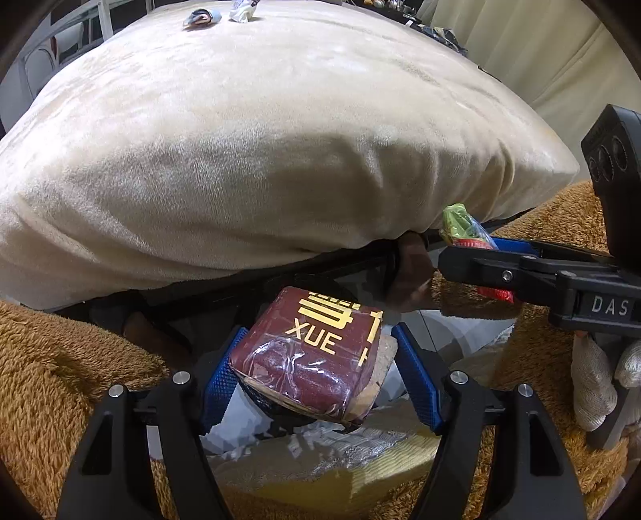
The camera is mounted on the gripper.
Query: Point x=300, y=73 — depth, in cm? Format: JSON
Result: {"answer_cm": 15}
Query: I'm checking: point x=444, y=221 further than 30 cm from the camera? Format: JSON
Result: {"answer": false}
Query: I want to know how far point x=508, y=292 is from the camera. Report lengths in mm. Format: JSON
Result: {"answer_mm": 106}
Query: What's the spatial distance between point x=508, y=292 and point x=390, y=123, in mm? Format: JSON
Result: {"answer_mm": 145}
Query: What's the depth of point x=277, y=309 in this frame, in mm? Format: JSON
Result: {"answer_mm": 106}
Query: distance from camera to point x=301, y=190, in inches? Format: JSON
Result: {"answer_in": 7}
